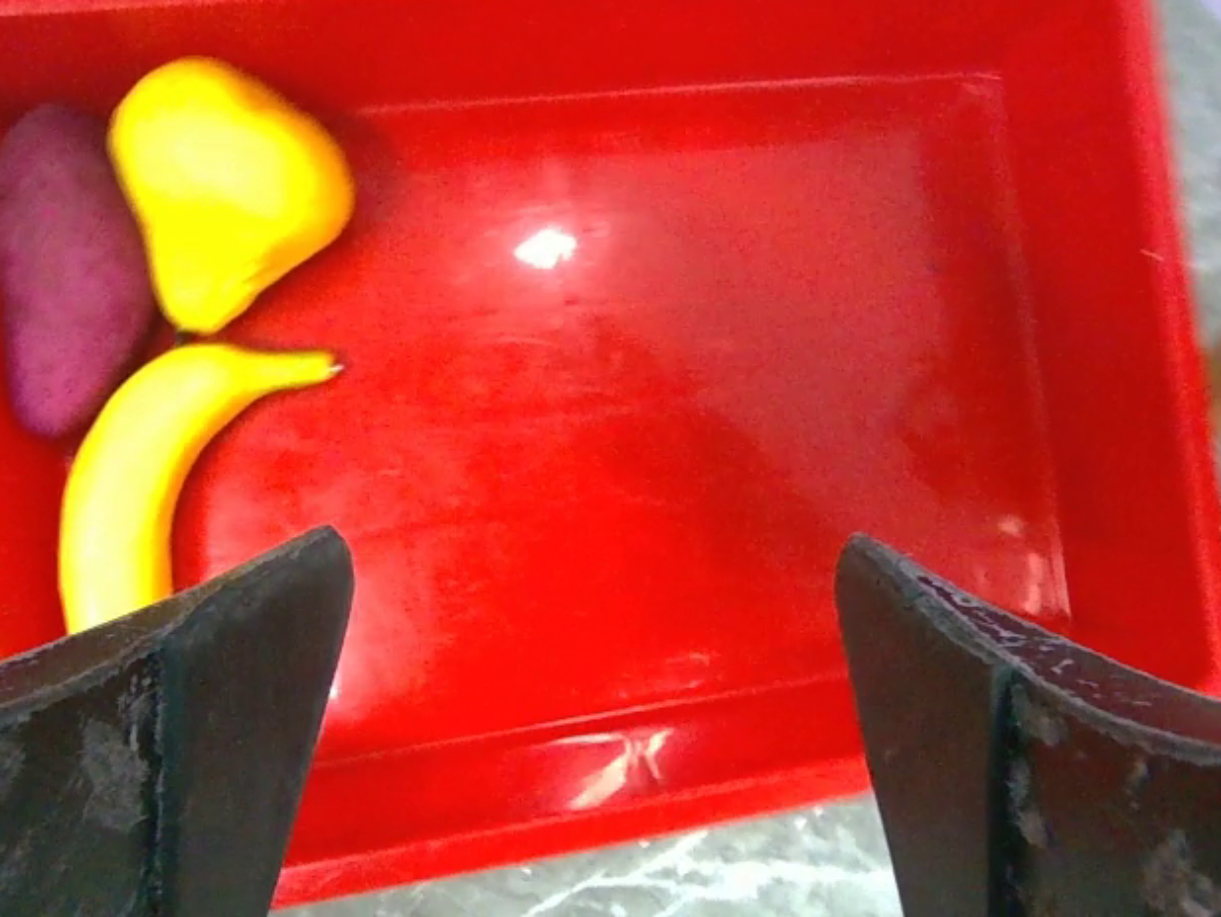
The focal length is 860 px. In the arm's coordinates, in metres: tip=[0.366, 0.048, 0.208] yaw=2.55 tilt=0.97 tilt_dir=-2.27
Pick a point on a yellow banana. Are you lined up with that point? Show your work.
Yellow banana: pixel (147, 495)
Going straight down, the gripper lands at: (527, 527)
Offset right in the image ≈ -0.133 m
Offset up in the image ≈ 0.010 m
Image right, in the arm's axes = (cos(yaw), sin(yaw)) = (cos(2.55), sin(2.55)) = (-0.830, 0.558)
Image up, in the arm's axes = (-sin(yaw), cos(yaw)) = (-0.558, -0.830)
Move = offset right × image right + offset up × image up = -0.133 × (-0.830, 0.558) + 0.010 × (-0.558, -0.830) = (0.105, -0.083) m
New position = tip + move = (0.366, 0.048) + (0.105, -0.083) = (0.471, -0.035) m
Distance to move = √(0.105² + (-0.083)²) = 0.134 m
Lined up (within 0.02 m)? 0.134 ≥ 0.02, so no
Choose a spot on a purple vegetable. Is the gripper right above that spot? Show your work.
Purple vegetable: pixel (68, 265)
Going straight down, the gripper lands at: (527, 527)
Offset right in the image ≈ -0.158 m
Offset up in the image ≈ 0.087 m
Image right, in the arm's axes = (cos(yaw), sin(yaw)) = (cos(2.55), sin(2.55)) = (-0.830, 0.558)
Image up, in the arm's axes = (-sin(yaw), cos(yaw)) = (-0.558, -0.830)
Move = offset right × image right + offset up × image up = -0.158 × (-0.830, 0.558) + 0.087 × (-0.558, -0.830) = (0.083, -0.160) m
New position = tip + move = (0.366, 0.048) + (0.083, -0.160) = (0.449, -0.112) m
Distance to move = √(0.083² + (-0.160)²) = 0.180 m
Lined up (within 0.02 m)? 0.180 ≥ 0.02, so no
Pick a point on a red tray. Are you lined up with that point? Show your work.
Red tray: pixel (678, 421)
Going straight down, the gripper lands at: (527, 527)
Offset right in the image ≈ 0.061 m
Offset up in the image ≈ 0.045 m
Image right, in the arm's axes = (cos(yaw), sin(yaw)) = (cos(2.55), sin(2.55)) = (-0.830, 0.558)
Image up, in the arm's axes = (-sin(yaw), cos(yaw)) = (-0.558, -0.830)
Move = offset right × image right + offset up × image up = 0.061 × (-0.830, 0.558) + 0.045 × (-0.558, -0.830) = (-0.076, -0.003) m
New position = tip + move = (0.366, 0.048) + (-0.076, -0.003) = (0.290, 0.045) m
Distance to move = √((-0.076)² + (-0.003)²) = 0.076 m
Lined up (within 0.02 m)? 0.076 ≥ 0.02, so no
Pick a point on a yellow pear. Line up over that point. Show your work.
Yellow pear: pixel (226, 186)
Going straight down, the gripper lands at: (527, 527)
Offset right in the image ≈ -0.102 m
Offset up in the image ≈ 0.109 m
Image right, in the arm's axes = (cos(yaw), sin(yaw)) = (cos(2.55), sin(2.55)) = (-0.830, 0.558)
Image up, in the arm's axes = (-sin(yaw), cos(yaw)) = (-0.558, -0.830)
Move = offset right × image right + offset up × image up = -0.102 × (-0.830, 0.558) + 0.109 × (-0.558, -0.830) = (0.024, -0.147) m
New position = tip + move = (0.366, 0.048) + (0.024, -0.147) = (0.390, -0.099) m
Distance to move = √(0.024² + (-0.147)²) = 0.149 m
Lined up before moving (within 0.02 m)? 0.149 ≥ 0.02, so no
